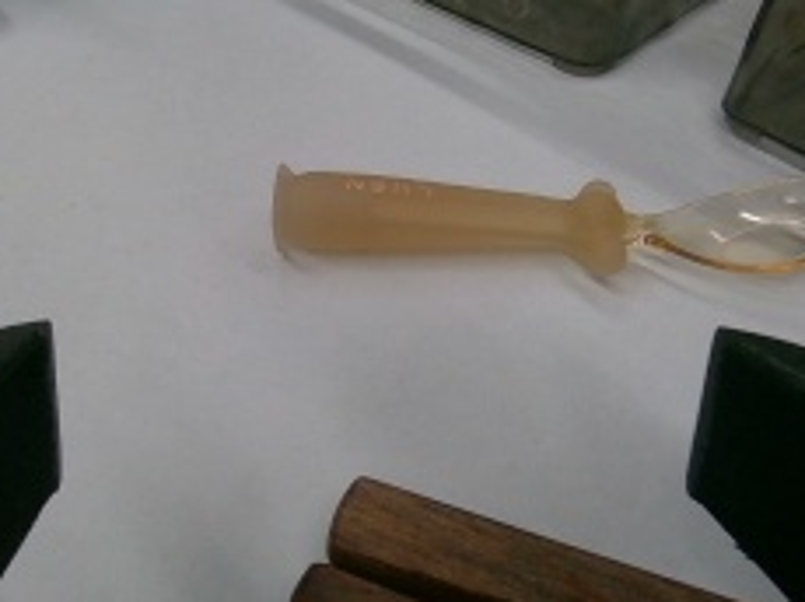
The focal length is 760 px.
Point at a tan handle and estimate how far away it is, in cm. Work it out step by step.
Position in the image: (341, 211)
Opposite edges: (273, 211), (623, 230)
Apparent size = √((623 - 273)² + (230 - 211)²) = 351 px
True size ≈ 7.8 cm
Depth = focal length × true size / apparent size = 760 × 7.8 / 351 = 16.9 cm
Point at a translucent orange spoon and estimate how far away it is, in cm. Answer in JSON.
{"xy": [775, 229], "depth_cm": 17.2}
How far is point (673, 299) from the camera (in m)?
0.164
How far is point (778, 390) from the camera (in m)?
0.080
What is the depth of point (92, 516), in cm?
14.4
